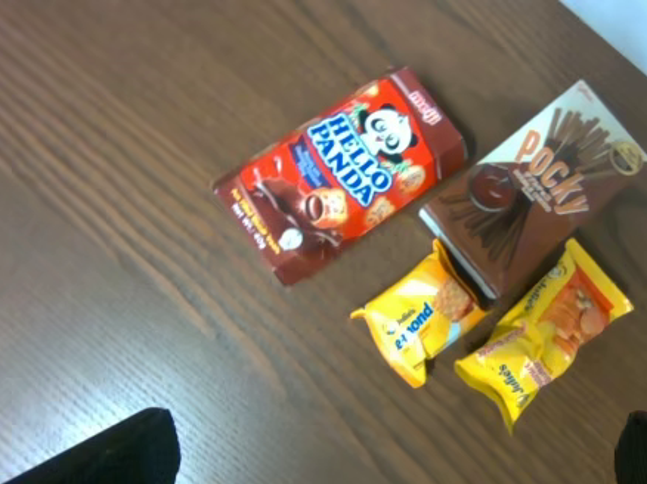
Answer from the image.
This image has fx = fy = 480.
In which horizontal direction must the yellow packet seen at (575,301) be translated to be centred in the frame?

Left.

Is the Hello Panda box seen at (328,182) narrow enough for fingers limited to a 18 cm opening? Return a boolean.

True

The yellow packet doesn't move. Which way, right or left, does the Hello Panda box seen at (328,182) need to travel in the image to reach it?

Right.

On screen, relative to the yellow packet, is the Hello Panda box seen at (328,182) up or down?

Up.

